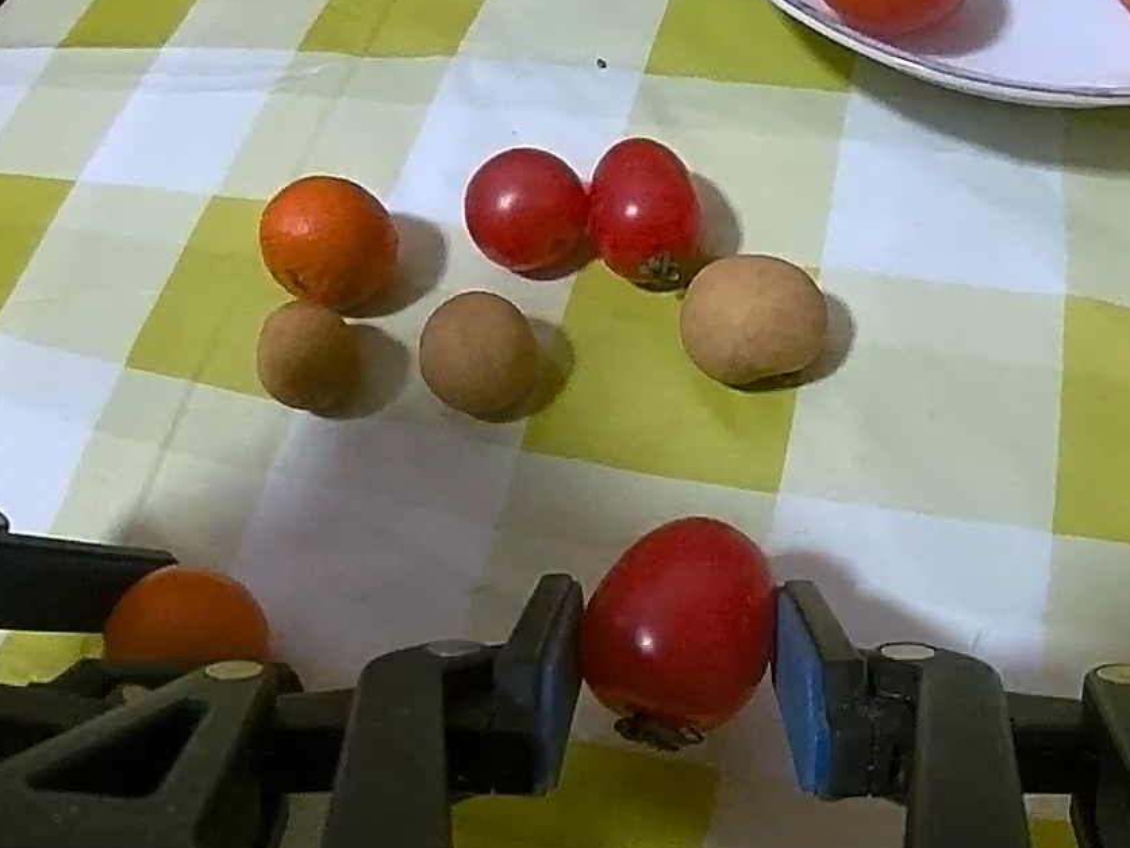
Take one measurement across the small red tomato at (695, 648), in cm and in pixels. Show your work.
Physical span ~ 2.7 cm
Opposite edges: (628, 549), (737, 709)
Span in pixels = sqrt((737 - 628)**2 + (709 - 549)**2) = 194 px
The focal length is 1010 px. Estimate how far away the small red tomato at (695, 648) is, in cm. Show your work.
Depth = focal length * physical span / span in pixels = 1010 * 2.7 / 194 = 14.1 cm
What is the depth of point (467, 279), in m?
0.236
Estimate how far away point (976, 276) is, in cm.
22.1
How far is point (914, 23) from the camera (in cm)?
22.7
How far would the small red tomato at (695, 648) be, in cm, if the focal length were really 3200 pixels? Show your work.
Depth = focal length * physical span / span in pixels = 3200 * 2.7 / 194 = 44.5 cm
